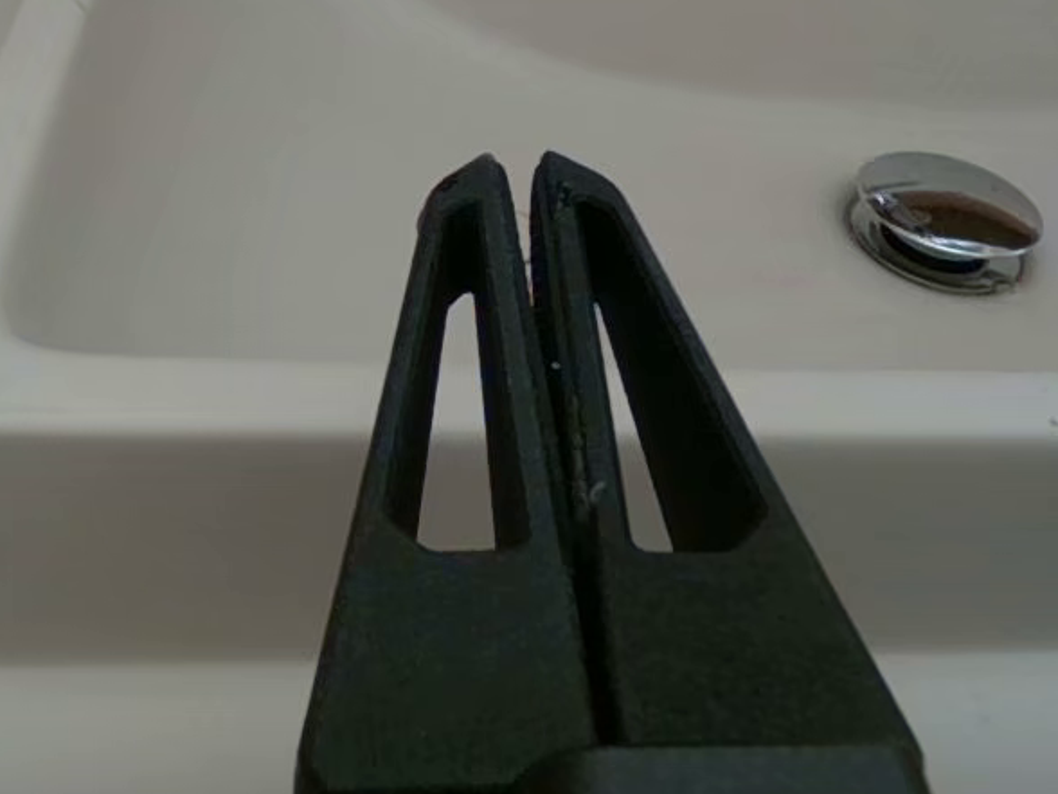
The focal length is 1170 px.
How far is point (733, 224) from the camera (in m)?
0.44
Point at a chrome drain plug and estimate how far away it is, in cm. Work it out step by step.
Position in the image: (945, 218)
Edges: (852, 184), (1029, 260)
Span in the image = sqrt((1029 - 852)**2 + (260 - 184)**2) = 193 px
Physical span ~ 6.8 cm
Depth = focal length * physical span / span in the image = 1170 * 6.8 / 193 = 41.2 cm
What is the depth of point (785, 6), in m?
0.49
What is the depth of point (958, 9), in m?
0.50
